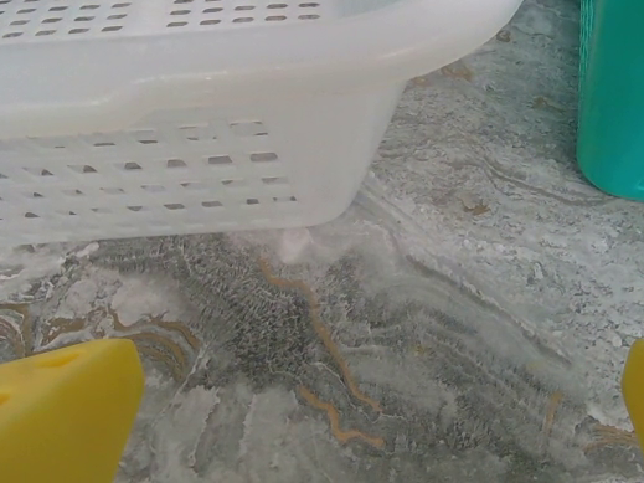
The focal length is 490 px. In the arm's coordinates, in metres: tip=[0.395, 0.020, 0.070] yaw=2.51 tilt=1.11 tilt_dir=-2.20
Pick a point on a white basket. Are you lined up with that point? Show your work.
White basket: at (195, 55)
Spot straight below the gripper: (383, 429)
Gap right in the image ≈ -0.025 m
Gap up in the image ≈ 0.025 m
Image right, in the arm's axes = (cos(yaw), sin(yaw)) = (cos(2.51), sin(2.51)) = (-0.807, 0.590)
Image up, in the arm's axes = (-sin(yaw), cos(yaw)) = (-0.590, -0.807)
Move = gap right · image right + gap up · image up = -0.025 · (-0.807, 0.590) + 0.025 · (-0.590, -0.807) = (0.005, -0.035) m
New position = tip + move = (0.395, 0.020) + (0.005, -0.035) = (0.400, -0.015) m
Length of the move = √(0.005² + (-0.035)²) = 0.035 m
Lined up (within 0.02 m)? 0.035 ≥ 0.02, so no
